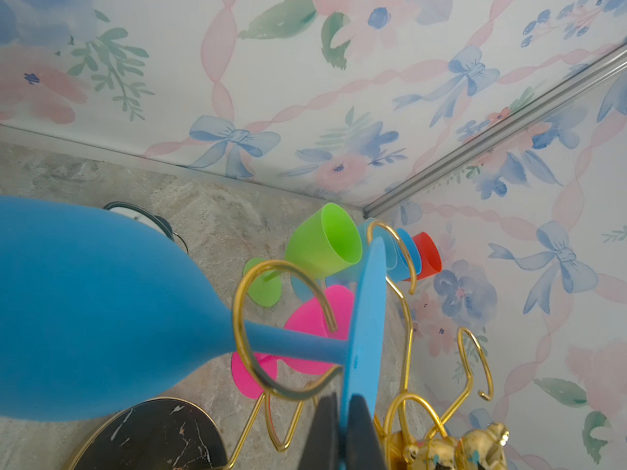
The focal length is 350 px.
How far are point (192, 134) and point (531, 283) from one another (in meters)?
0.712

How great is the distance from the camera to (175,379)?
112 mm

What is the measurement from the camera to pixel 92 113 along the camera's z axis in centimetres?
42.1

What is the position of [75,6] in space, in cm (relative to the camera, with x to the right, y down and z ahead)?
(-20.8, -19.0, 31.7)

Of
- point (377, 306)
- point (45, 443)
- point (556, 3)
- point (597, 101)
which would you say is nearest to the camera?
point (377, 306)

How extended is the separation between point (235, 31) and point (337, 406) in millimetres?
394

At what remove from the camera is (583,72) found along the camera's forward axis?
64.9cm

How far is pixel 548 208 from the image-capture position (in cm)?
70.3

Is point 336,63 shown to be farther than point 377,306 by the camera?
Yes

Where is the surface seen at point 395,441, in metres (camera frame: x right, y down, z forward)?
(0.042, 0.096, 0.177)

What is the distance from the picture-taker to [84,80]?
0.381 meters

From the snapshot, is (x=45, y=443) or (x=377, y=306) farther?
(x=45, y=443)

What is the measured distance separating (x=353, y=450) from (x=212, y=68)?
0.430 metres

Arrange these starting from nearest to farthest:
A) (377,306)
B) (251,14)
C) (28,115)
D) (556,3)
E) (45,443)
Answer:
1. (377,306)
2. (45,443)
3. (251,14)
4. (28,115)
5. (556,3)

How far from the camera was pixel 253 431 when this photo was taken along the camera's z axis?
448mm

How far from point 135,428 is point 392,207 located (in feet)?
2.439

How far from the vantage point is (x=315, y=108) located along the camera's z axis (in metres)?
0.535

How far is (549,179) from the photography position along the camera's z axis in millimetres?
703

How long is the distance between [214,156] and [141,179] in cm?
12.1

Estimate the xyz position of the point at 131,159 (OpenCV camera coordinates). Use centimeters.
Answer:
(-24.0, -9.6, 48.4)

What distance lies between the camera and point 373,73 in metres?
0.503

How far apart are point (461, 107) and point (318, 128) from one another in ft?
0.982

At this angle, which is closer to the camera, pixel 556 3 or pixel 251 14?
pixel 251 14
